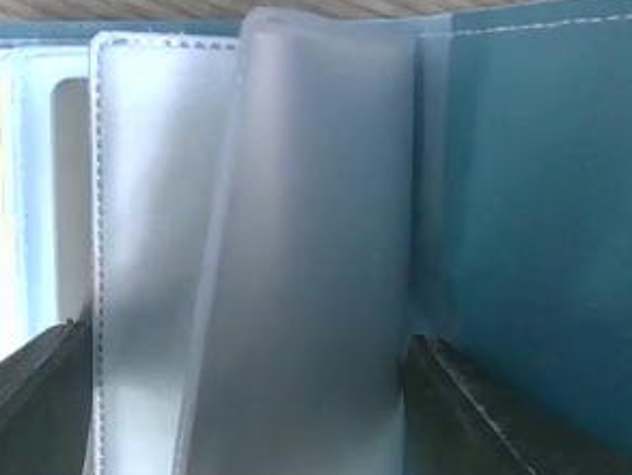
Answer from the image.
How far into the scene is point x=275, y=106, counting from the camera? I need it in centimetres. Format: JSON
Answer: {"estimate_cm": 13.4}
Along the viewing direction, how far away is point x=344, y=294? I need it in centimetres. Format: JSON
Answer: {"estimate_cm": 14.2}
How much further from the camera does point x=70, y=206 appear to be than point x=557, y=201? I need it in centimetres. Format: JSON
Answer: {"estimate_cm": 2.6}
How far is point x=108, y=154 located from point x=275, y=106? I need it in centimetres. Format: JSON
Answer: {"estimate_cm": 3.0}
